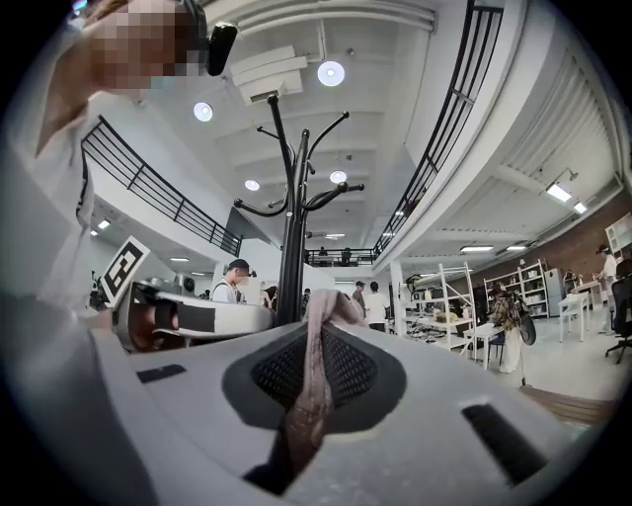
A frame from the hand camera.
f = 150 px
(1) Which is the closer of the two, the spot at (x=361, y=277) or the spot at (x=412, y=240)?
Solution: the spot at (x=412, y=240)
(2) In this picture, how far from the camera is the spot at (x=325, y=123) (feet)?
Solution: Maybe 12.2 feet.
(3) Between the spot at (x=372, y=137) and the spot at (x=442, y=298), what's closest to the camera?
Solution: The spot at (x=442, y=298) is nearer.
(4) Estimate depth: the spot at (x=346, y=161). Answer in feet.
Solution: The depth is 16.7 feet.
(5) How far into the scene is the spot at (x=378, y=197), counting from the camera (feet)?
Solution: 18.0 feet from the camera.
